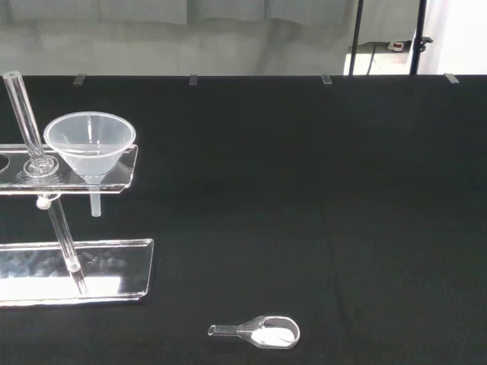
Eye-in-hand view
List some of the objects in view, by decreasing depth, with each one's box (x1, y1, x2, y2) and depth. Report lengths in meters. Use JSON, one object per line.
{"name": "clear glass scoop", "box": [208, 316, 300, 349], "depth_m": 0.553}
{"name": "clear plastic funnel", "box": [44, 112, 135, 216], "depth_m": 0.509}
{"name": "clear acrylic funnel stand", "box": [0, 71, 154, 306], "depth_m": 0.495}

